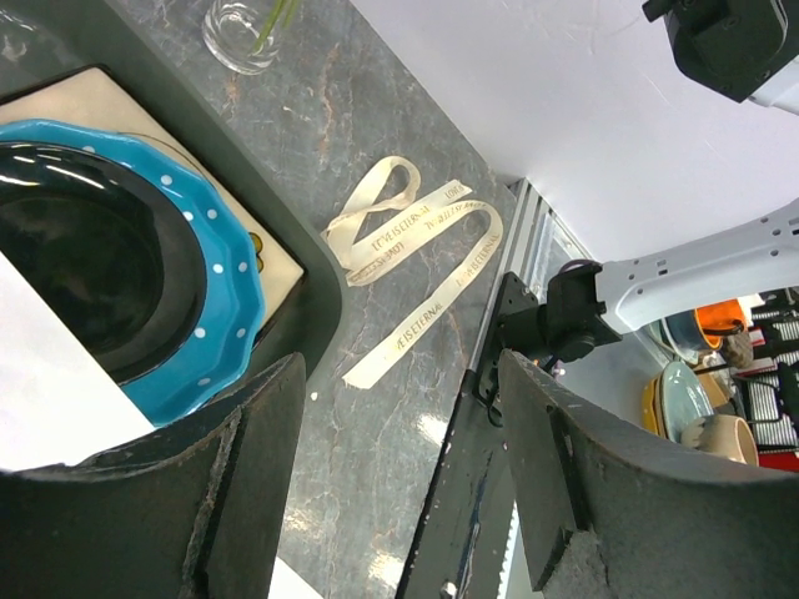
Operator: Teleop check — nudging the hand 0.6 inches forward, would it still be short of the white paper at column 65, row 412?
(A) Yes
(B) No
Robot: (A) Yes
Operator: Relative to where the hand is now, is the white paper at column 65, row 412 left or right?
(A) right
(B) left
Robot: (B) left
